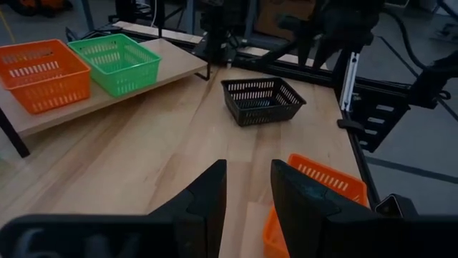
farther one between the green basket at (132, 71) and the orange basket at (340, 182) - the green basket
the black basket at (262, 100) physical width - 16.6 centimeters
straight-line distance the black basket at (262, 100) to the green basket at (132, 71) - 29.9 centimeters
